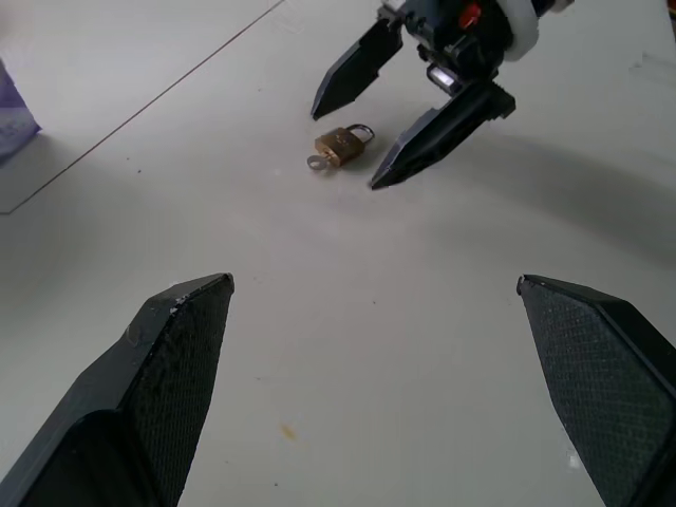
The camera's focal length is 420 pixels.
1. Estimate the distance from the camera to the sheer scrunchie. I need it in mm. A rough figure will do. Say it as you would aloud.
No sheer scrunchie in view.
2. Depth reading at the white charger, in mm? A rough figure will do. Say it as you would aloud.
Can't see any white charger.
